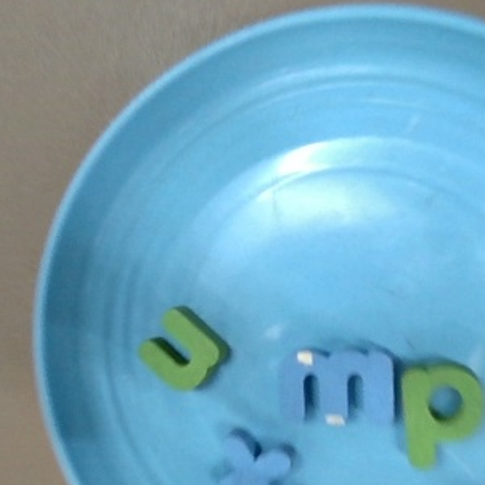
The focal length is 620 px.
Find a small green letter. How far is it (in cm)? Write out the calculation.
Location: (429, 426)
Edges: (405, 419), (484, 410)
Span in the image = √((484 − 405)² + (419 − 410)²) = 80 px
Actual span ≈ 2.4 cm
Distance = focal length × actual span / span in the image = 620 × 2.4 / 80 = 18.6 cm
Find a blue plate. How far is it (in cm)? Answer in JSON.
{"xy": [407, 183], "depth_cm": 19.0}
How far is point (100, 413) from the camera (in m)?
0.214
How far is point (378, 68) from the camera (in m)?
0.174
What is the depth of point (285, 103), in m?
0.183
